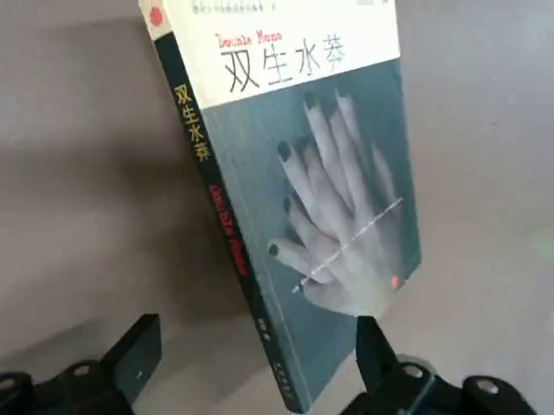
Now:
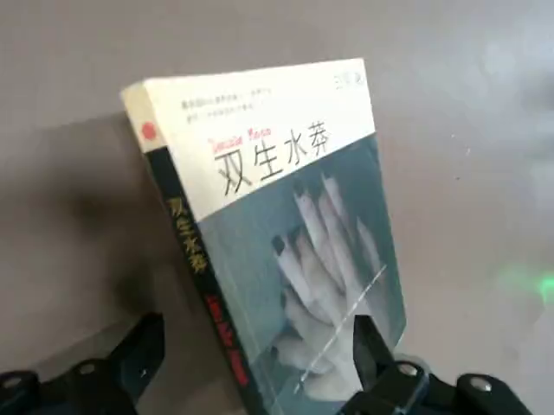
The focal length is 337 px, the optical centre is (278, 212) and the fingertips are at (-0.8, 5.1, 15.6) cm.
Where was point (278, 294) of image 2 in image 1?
[281, 198]
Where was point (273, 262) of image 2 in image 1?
[278, 167]
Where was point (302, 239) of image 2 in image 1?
[310, 152]
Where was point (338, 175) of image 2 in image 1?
[355, 96]
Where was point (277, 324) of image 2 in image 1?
[279, 226]
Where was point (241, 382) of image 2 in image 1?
[240, 271]
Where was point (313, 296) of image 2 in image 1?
[319, 209]
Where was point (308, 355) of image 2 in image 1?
[310, 262]
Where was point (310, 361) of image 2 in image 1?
[311, 269]
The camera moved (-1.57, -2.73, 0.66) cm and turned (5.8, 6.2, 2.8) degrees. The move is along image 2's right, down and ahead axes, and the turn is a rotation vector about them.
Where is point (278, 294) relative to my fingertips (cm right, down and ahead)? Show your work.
In image 1: (281, 198)
Lens distortion: small
Corrected for the turn = (281, 198) rotated by (-5.8, -6.2, -2.8) degrees = (245, 233)
Disparity in y = 233 - 294 = -61 px
Pixels from centre = 233 - 212 = 21 px
Depth = (focal length · move down - pixels from centre · move ahead) / disparity = (337 · (-2.73) - 21 · 0.66) / (-61) = (-920.01 - 13.86) / (-61) = -933.87 / (-61) = 15.3 cm
Right of the camera = (x - centre x) · depth / focal length = (278 - 278) · 15.3 / 337 = 0.0 cm
Down from the camera = (y - centre y) · depth / focal length = (294 - 212) · 15.3 / 337 = 3.7 cm
Offset = (right, down, depth) - fingertips = (0.0, 3.7, 15.3) - (-0.8, 5.1, 15.6) = (0.8, -1.4, -0.3) cm
If I closed now, would that point be between the fingertips? maybe
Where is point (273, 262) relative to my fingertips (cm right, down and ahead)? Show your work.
In image 1: (278, 167)
Lens distortion: small
Corrected for the turn = (278, 167) rotated by (-5.8, -6.2, -2.8) degrees = (240, 202)
Disparity in y = 202 - 262 = -60 px
Pixels from centre = 202 - 212 = -10 px
Depth = (focal length · move down - pixels from centre · move ahead) / disparity = (337 · (-2.73) - (-10) · 0.66) / (-60) = (-920.01 - (-6.6)) / (-60) = -913.41 / (-60) = 15.2 cm
Right of the camera = (x - centre x) · depth / focal length = (273 - 278) · 15.2 / 337 = -0.2 cm
Down from the camera = (y - centre y) · depth / focal length = (262 - 212) · 15.2 / 337 = 2.3 cm
Offset = (right, down, depth) - fingertips = (-0.2, 2.3, 15.2) - (-0.8, 5.1, 15.6) = (0.6, -2.8, -0.4) cm
If I closed now, would that point be between the fingertips? no
